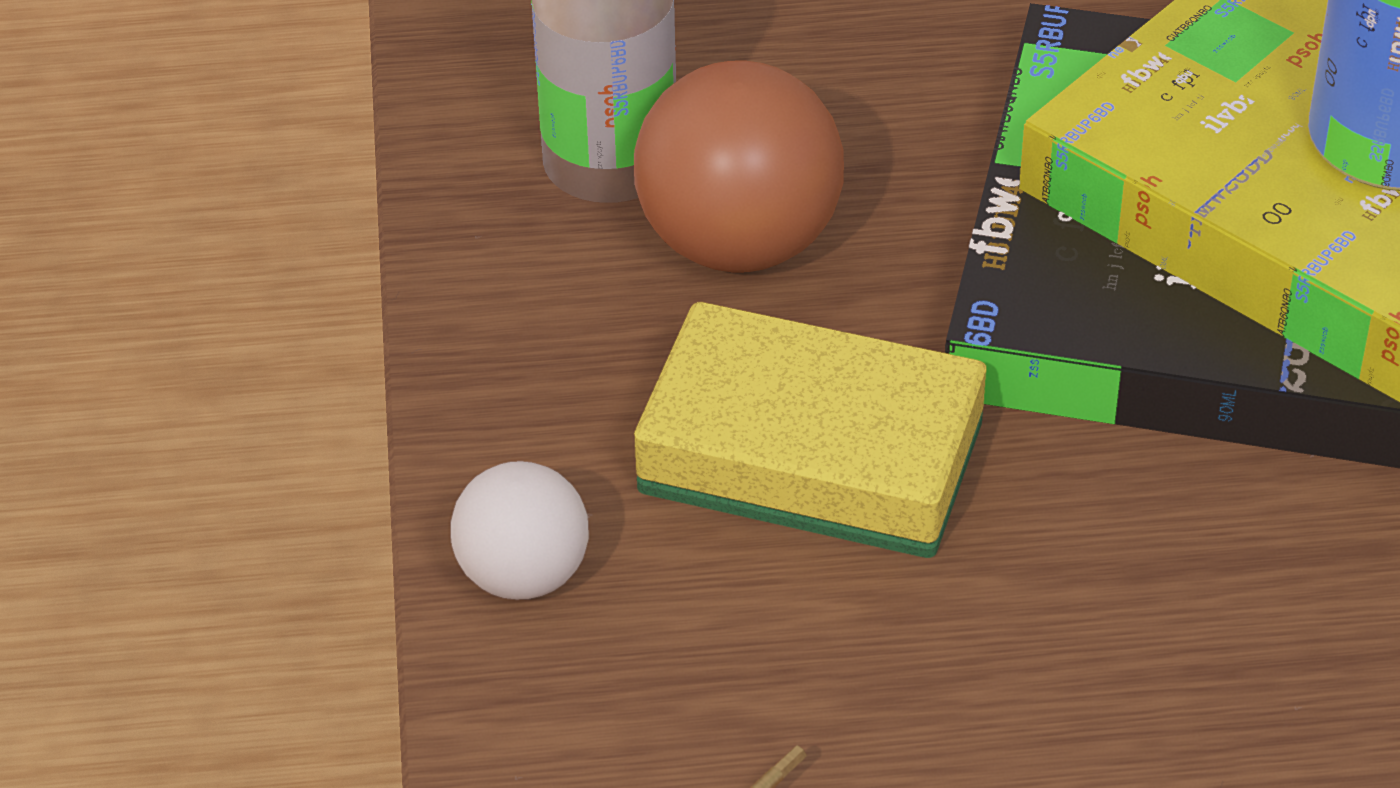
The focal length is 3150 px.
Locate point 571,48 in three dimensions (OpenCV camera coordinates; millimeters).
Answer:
(-40, -109, 991)

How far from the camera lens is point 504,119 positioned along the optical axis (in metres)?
1.066

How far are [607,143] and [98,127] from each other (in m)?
1.352

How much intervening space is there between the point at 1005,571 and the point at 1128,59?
183mm

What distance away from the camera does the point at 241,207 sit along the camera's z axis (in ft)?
7.346

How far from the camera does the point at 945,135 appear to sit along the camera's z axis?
1057 mm

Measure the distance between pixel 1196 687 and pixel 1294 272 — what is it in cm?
13.1

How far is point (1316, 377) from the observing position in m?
0.942

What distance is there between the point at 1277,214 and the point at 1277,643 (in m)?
0.135

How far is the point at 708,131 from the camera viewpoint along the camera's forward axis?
0.967m

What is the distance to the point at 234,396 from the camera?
211.0 cm

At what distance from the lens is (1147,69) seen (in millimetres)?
998

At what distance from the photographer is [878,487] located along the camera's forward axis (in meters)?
0.912

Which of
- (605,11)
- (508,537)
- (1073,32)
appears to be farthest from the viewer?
(1073,32)

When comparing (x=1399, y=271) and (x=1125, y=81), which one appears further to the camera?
(x=1125, y=81)

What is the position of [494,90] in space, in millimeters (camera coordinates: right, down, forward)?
(-70, -104, 1076)
